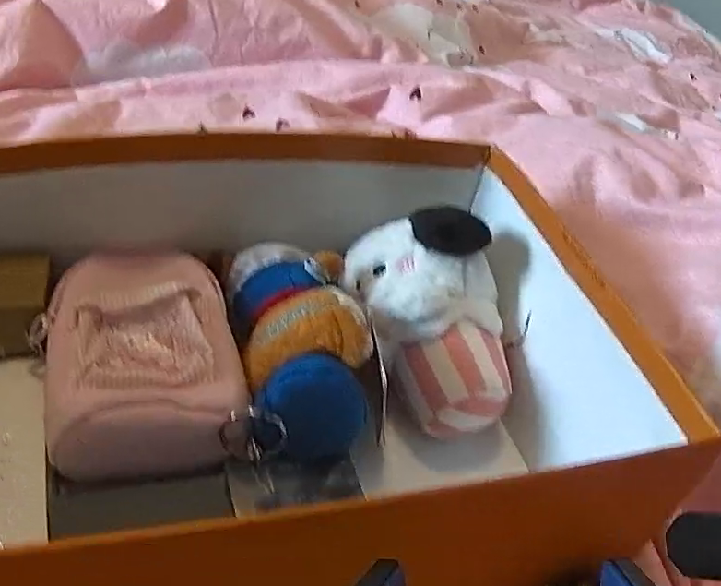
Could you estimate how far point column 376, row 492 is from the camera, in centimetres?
30.7
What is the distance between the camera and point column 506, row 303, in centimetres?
35.2
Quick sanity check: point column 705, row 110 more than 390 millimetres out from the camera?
Yes.
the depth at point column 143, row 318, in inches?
11.7
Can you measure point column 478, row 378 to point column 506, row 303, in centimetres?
5.6
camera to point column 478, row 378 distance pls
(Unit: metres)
0.313
